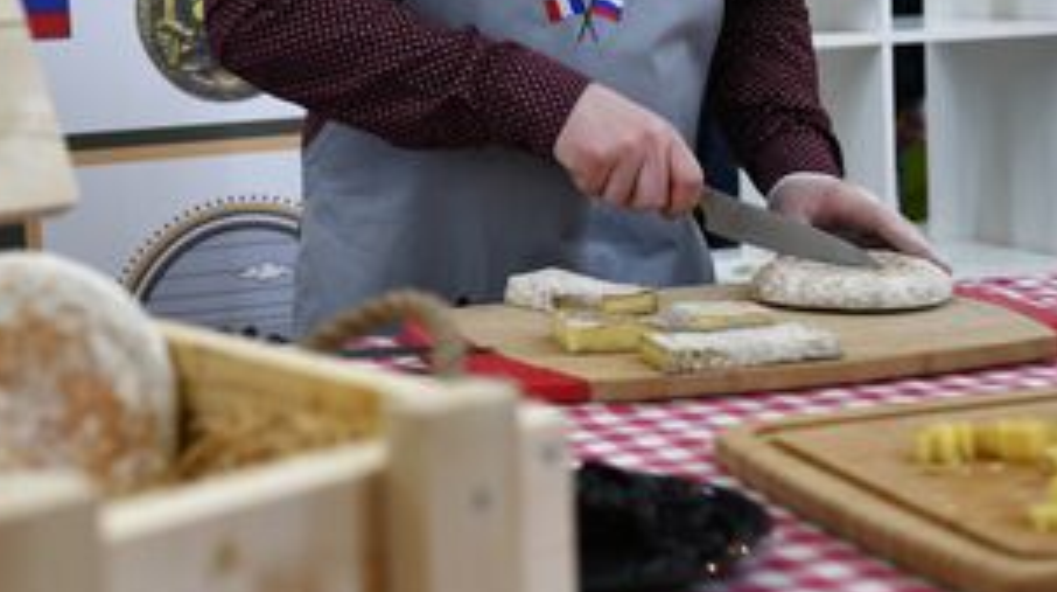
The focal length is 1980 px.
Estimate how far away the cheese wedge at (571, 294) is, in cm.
180.1
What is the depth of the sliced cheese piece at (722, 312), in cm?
164.9
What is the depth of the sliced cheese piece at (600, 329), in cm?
161.1
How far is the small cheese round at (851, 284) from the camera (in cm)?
179.2
